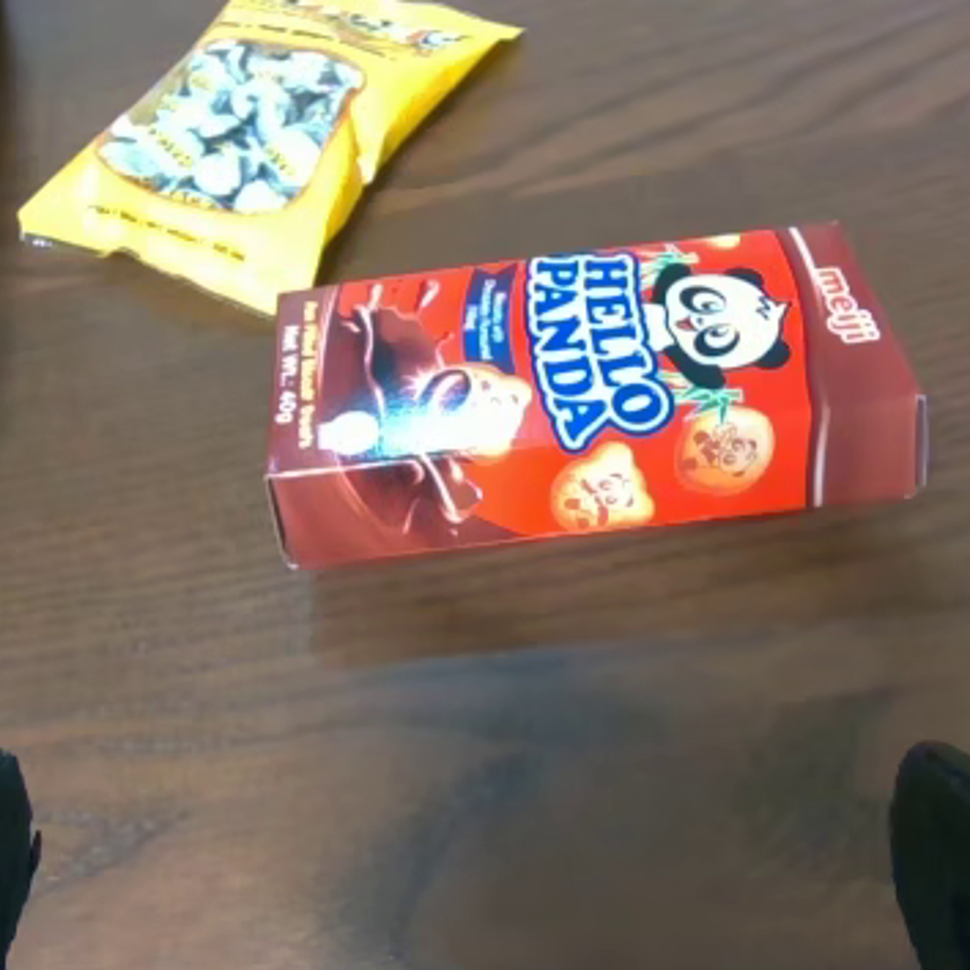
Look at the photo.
Question: From the camera's view, does the yellow packet @ <264, 124> sit to the right or to the left of the Hello Panda box @ <593, 384>?
Answer: left

Question: In the image, going from the yellow packet @ <264, 124> to the Hello Panda box @ <593, 384>, is the direction up or down?
Answer: down

Question: The yellow packet @ <264, 124> is fixed. To meet it, should the Hello Panda box @ <593, 384> go farther from the camera or closer to the camera? Reply with one of those two words.
Answer: farther

